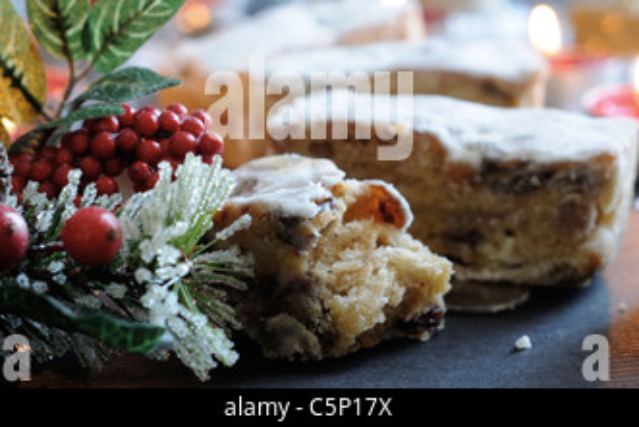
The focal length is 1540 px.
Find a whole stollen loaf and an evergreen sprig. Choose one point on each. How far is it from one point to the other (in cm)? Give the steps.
Whole stollen loaf: at (483, 176), depth ≈ 38.4 cm
Evergreen sprig: at (51, 26), depth ≈ 36.2 cm
Gap across the image ≈ 11.0 cm
Depth gap = 38.4 − 36.2 = 2.2 cm
Straight-line distance = √(gap across the image² + depth gap²) = √(11.0² + 2.2²) = 11.2 cm
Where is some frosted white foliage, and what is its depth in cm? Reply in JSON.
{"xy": [182, 256], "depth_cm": 32.3}
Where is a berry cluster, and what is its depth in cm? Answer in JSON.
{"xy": [120, 149], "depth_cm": 35.0}
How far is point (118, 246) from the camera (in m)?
0.312
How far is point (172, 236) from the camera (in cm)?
31.7
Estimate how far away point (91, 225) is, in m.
0.309
